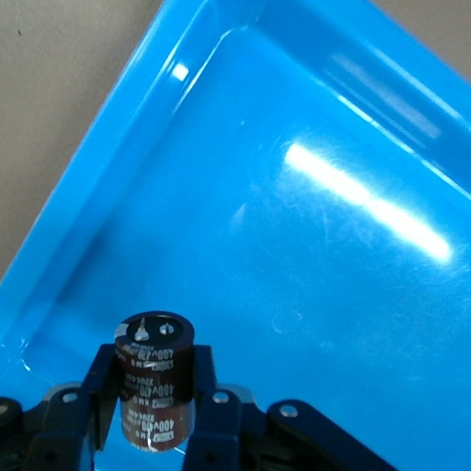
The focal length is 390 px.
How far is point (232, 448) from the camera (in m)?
0.09
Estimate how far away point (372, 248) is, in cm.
19.9
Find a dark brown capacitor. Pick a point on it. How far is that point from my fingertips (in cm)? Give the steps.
Where the fingertips would meet: at (154, 381), depth ≈ 16.4 cm
Dark brown capacitor: at (153, 385), depth ≈ 13.3 cm
Forward = object depth - fingertip depth = 13.3 - 16.4 = -3.1 cm
Right of the fingertips ≈ 0.1 cm
Down from the fingertips ≈ -1.0 cm
Total distance = sqrt(forward^2 + right^2 + down^2) = sqrt((-3.1)^2 + 0.1^2 + (-1.0)^2) = 3.3 cm
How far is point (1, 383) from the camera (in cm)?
20.3
